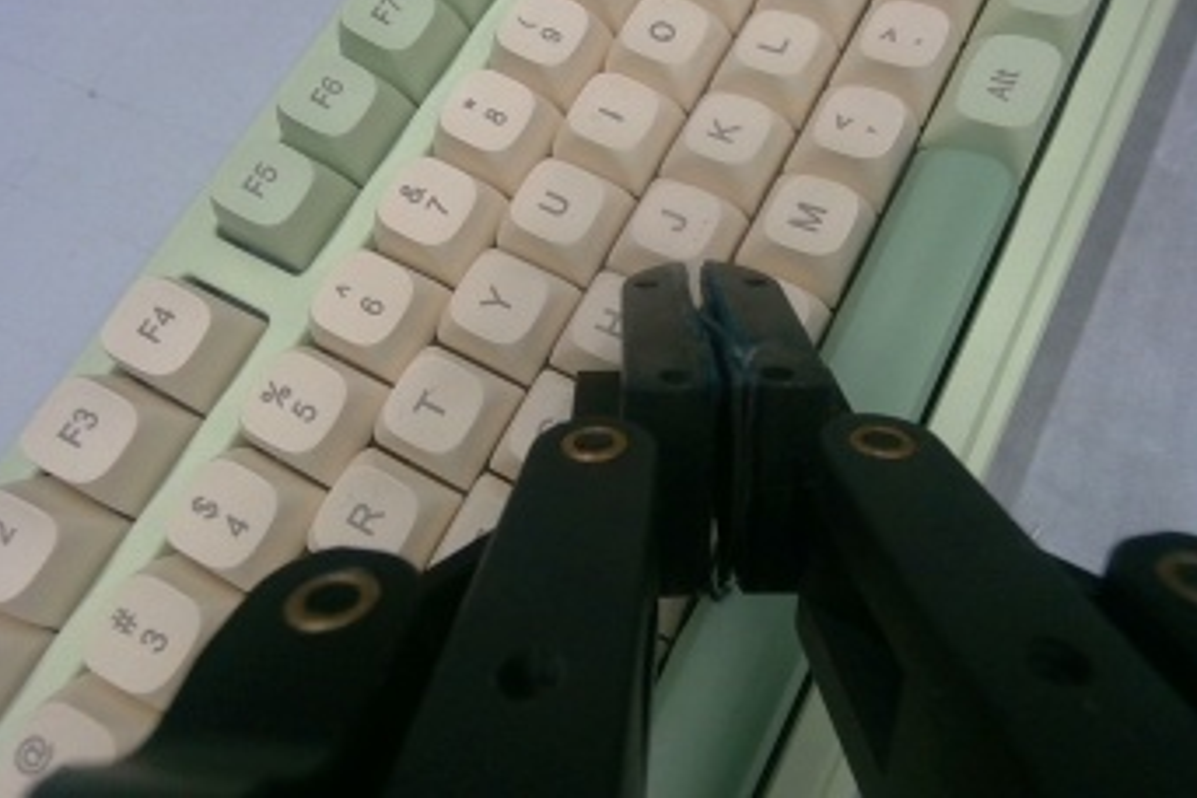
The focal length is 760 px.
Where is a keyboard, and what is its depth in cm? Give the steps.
Position in the image: (435, 288)
Edge pixels: (19, 438), (1153, 57)
Span in pixels = sqrt((1153 - 19)**2 + (438 - 57)**2) = 1196 px
Real span ~ 19.3 cm
Distance from the camera = focal length * real span / span in pixels = 760 * 19.3 / 1196 = 12.3 cm
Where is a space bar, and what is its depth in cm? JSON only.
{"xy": [901, 288], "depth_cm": 11.4}
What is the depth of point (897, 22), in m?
0.127
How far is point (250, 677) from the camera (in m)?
0.054
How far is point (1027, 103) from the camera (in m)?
0.120
